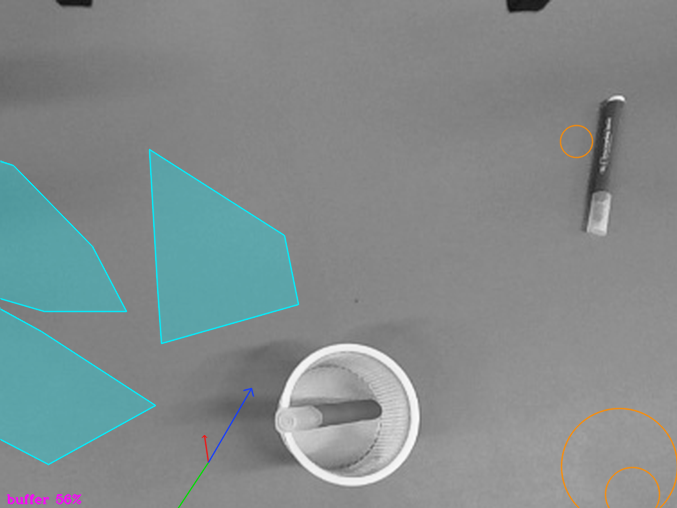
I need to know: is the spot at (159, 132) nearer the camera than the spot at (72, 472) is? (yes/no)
no
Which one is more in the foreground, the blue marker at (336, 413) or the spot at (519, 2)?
the spot at (519, 2)
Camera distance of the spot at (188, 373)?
0.539 metres
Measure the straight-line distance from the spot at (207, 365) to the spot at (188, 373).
0.017 metres
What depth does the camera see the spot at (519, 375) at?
0.585 metres
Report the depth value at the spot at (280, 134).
0.604 metres
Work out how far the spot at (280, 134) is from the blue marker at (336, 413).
0.249 metres
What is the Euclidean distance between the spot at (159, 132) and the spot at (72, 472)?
0.286 metres
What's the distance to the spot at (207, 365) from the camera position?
0.544 metres
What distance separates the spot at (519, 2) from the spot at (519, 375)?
0.473 metres
